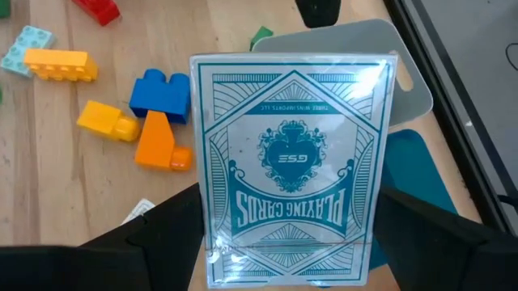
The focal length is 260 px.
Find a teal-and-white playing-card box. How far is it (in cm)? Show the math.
Position in the image: (292, 108)
Opposite edges: (197, 170), (380, 170)
Size in pixels = 380 - 197 = 183 px
True size ~ 6.3 cm
Depth = focal length * true size / size in pixels = 260 * 6.3 / 183 = 9.0 cm
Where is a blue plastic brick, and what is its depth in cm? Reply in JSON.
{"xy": [35, 37], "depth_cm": 32.5}
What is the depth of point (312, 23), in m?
0.09
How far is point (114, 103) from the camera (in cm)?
32.7
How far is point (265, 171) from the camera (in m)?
0.09
